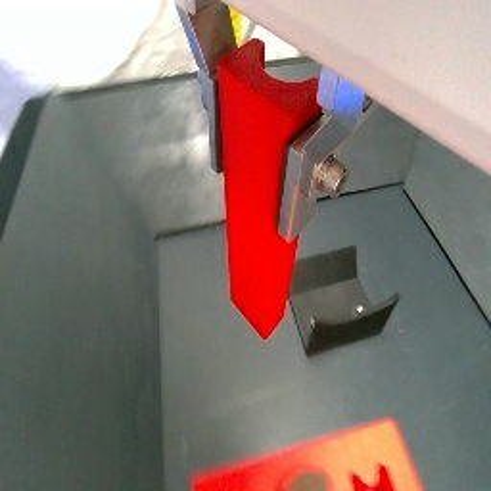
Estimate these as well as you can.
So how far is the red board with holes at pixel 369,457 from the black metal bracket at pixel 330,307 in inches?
Around 6.9 inches
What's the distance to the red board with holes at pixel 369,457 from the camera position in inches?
Around 12.6 inches
